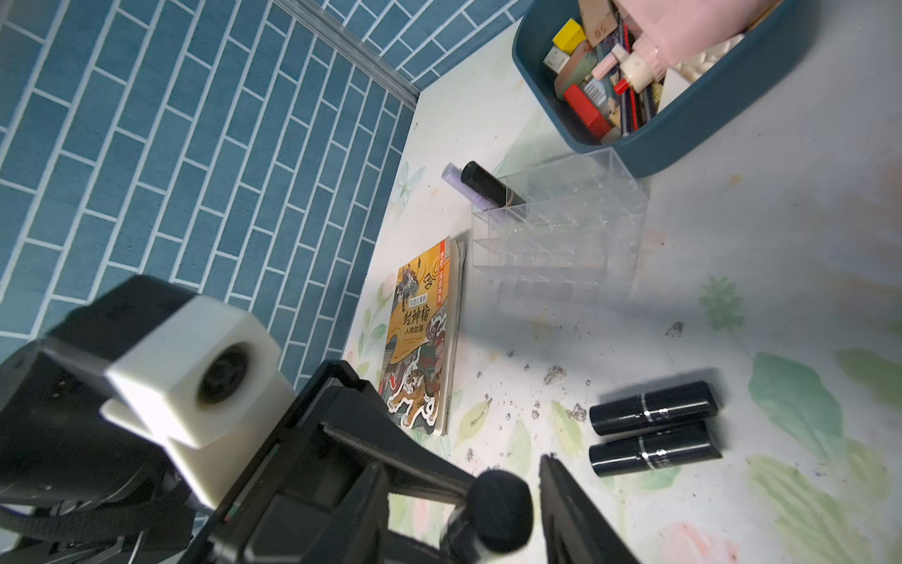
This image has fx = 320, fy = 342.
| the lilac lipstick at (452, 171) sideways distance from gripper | left 0.5 centimetres |
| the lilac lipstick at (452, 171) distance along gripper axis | 25.5 centimetres |
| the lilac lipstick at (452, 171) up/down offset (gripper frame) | up 5.0 centimetres |
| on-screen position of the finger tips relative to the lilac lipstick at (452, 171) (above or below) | below |
